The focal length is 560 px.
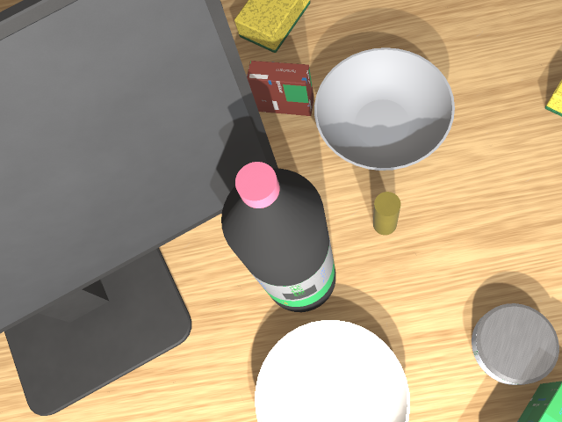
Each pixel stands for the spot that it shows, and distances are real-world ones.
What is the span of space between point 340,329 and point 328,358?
4.1 centimetres

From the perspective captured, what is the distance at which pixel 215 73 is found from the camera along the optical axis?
40.4cm

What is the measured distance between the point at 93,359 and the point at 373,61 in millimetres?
517

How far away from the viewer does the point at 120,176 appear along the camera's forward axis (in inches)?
18.04

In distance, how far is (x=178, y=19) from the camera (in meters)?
0.343

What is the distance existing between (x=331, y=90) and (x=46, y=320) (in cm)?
46.7

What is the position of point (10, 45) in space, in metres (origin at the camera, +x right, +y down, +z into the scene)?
(-0.145, -0.089, 0.300)

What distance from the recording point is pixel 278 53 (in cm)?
80.2

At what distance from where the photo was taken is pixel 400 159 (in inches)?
27.78

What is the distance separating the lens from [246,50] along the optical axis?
2.660 feet

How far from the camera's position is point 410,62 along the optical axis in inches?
28.58

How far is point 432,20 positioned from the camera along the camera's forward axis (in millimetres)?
785

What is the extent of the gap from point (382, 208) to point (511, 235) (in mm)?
171

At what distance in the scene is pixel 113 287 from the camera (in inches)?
27.88

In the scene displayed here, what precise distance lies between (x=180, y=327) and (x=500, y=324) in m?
0.367

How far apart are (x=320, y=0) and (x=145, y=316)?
1.671 feet

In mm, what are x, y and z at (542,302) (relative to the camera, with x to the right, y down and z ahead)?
(299, 105, 643)

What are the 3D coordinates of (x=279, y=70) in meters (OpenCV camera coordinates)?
(-0.002, -0.174, 0.695)
